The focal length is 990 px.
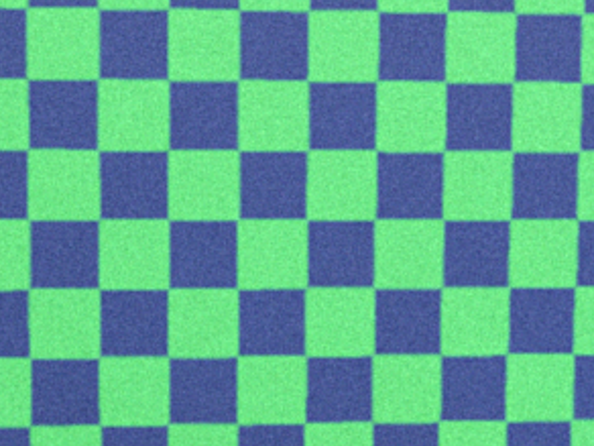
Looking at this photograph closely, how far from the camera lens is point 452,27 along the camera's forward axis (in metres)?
0.254

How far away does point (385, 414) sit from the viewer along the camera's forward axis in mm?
262

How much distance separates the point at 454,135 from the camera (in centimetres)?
25.7

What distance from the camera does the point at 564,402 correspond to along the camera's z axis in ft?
0.877

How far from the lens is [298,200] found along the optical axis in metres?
0.254

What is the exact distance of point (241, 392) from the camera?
25.7cm

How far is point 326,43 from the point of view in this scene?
9.87 inches

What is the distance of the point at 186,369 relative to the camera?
0.254 metres

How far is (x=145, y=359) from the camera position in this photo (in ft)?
0.829
